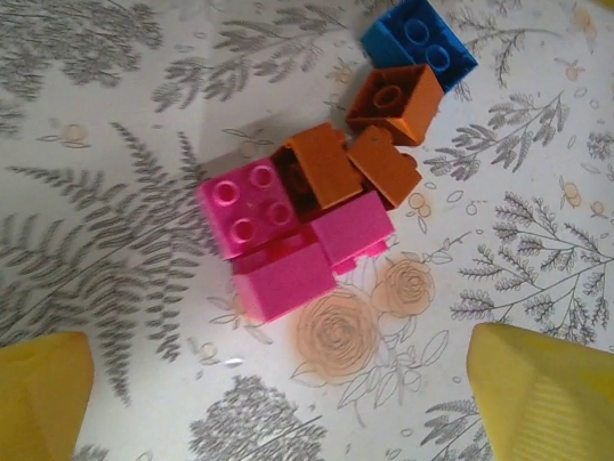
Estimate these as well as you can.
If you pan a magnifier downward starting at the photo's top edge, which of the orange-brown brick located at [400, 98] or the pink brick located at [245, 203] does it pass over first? the orange-brown brick
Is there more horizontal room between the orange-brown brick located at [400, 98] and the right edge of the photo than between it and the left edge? no
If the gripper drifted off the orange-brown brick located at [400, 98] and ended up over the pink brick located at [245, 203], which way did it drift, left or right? left
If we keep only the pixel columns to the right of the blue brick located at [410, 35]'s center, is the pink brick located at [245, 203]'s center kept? no
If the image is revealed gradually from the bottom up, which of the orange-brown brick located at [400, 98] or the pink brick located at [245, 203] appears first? the pink brick
